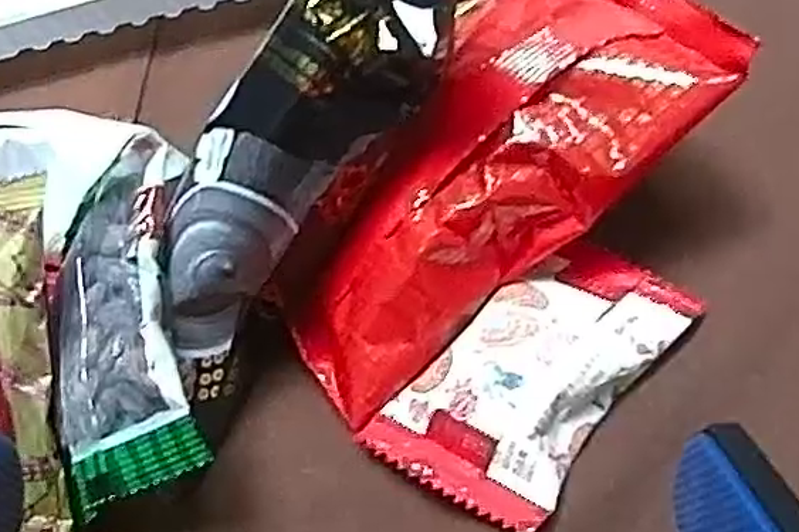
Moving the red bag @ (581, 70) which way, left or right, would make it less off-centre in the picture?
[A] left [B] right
A
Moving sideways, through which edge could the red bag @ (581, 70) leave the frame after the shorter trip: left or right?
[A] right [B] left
A
